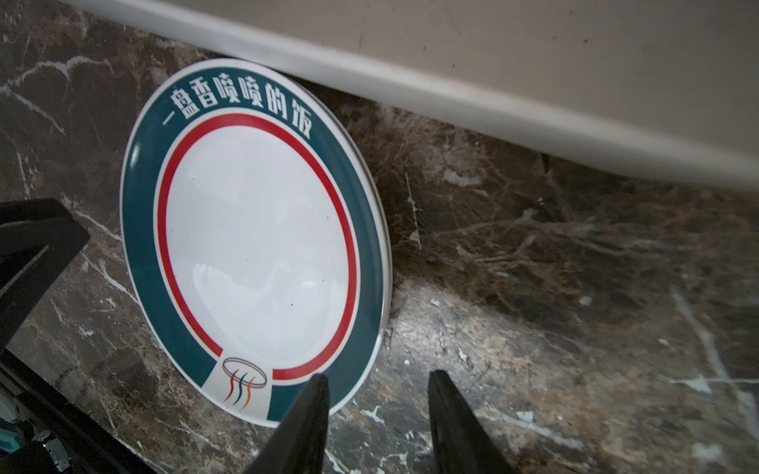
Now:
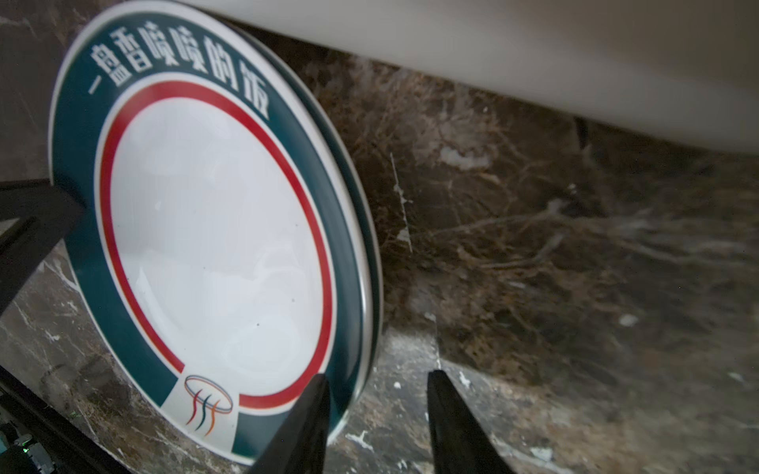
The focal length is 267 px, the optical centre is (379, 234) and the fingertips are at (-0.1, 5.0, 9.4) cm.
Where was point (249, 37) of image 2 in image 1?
[300, 85]
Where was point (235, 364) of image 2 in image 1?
[269, 345]
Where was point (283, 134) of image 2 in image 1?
[321, 150]
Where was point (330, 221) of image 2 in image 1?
[356, 217]
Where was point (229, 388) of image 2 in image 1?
[263, 366]
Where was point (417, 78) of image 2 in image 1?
[427, 119]
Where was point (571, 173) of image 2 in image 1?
[539, 190]
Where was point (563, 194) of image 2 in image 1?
[534, 205]
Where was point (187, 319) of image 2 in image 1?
[228, 308]
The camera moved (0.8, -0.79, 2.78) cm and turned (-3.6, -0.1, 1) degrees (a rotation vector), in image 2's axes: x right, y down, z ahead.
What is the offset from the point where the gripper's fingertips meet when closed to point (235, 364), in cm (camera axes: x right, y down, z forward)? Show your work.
In image 1: (269, 345)
Lens distortion: small
Corrected for the turn = (269, 345) rotated by (3.6, 0.1, -1) degrees = (274, 328)
Shift in x = 274 − 235 = 39 px
Pixels from centre = 274 − 379 = -105 px
Depth = (focal length × move right − pixels from centre × move ahead) / shift = (267 × 0.8 − (-105) × 2.78) / 39 = (213.6 − (-291.9)) / 39 = 505.5 / 39 = 13.0 cm
Right of the camera ≈ -7.0 cm
Down from the camera ≈ 5.9 cm
Offset = (right, down, depth) − fingertips = (-7.0, 5.9, 13.0) − (-0.1, 5.0, 9.4) = (-6.9, 0.9, 3.6) cm
Is that point where the fingertips would close? no
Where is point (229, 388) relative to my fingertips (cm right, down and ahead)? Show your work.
In image 1: (263, 366)
Lens distortion: small
Corrected for the turn = (263, 366) rotated by (3.6, 0.1, -1) degrees = (269, 348)
Shift in x = 269 − 229 = 40 px
Pixels from centre = 269 − 379 = -110 px
Depth = (focal length × move right − pixels from centre × move ahead) / shift = (267 × 0.8 − (-110) × 2.78) / 40 = (213.6 − (-305.8)) / 40 = 519.4 / 40 = 13.0 cm
Right of the camera ≈ -7.3 cm
Down from the camera ≈ 7.0 cm
Offset = (right, down, depth) − fingertips = (-7.3, 7.0, 13.0) − (-0.1, 5.0, 9.4) = (-7.2, 2.0, 3.6) cm
Is that point where the fingertips would close? no
